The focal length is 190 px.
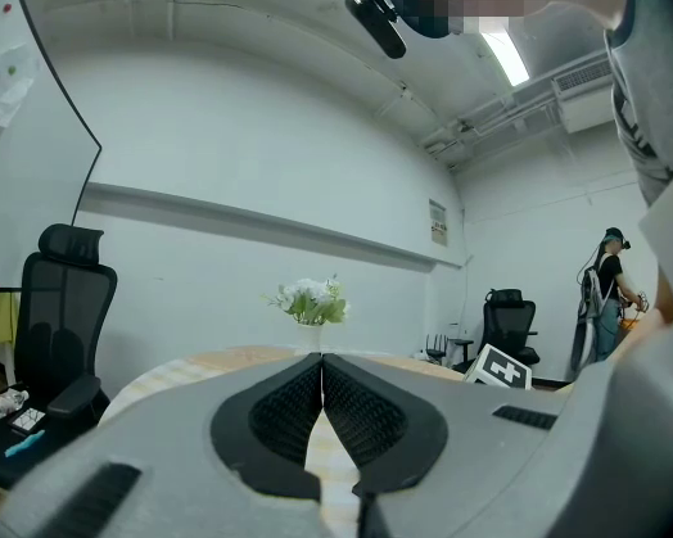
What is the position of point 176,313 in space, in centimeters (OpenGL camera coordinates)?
(-98.0, -29.4, -95.8)

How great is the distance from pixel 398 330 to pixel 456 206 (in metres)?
2.07

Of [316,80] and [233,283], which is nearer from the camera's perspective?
[233,283]

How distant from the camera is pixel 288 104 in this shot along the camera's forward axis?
127.0 centimetres

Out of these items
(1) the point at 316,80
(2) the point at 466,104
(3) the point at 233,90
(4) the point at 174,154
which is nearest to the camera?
(4) the point at 174,154

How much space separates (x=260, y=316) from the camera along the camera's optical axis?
4.058 ft

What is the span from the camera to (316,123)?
1.40m

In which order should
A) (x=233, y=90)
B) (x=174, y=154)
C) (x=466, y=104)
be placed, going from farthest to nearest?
(x=466, y=104) > (x=233, y=90) > (x=174, y=154)

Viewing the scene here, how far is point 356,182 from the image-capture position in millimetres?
1571

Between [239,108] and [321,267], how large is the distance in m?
1.40

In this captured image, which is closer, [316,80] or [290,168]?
[290,168]

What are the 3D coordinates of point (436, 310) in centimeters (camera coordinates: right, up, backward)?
(118.4, -49.3, -218.0)

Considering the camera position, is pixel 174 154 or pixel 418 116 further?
pixel 418 116

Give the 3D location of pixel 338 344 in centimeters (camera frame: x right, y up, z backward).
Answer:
(2.1, -61.8, -152.8)

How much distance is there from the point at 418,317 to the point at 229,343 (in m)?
1.86

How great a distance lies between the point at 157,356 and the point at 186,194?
3.378 ft

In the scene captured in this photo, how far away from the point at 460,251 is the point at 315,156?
230.7 centimetres

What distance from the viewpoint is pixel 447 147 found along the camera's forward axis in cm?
220.8

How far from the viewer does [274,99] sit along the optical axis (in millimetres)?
1207

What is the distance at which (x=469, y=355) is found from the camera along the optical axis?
7.061 feet

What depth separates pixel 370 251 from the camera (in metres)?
1.77

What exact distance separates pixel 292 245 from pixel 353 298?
26.88 inches

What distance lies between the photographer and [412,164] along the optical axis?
2091 mm
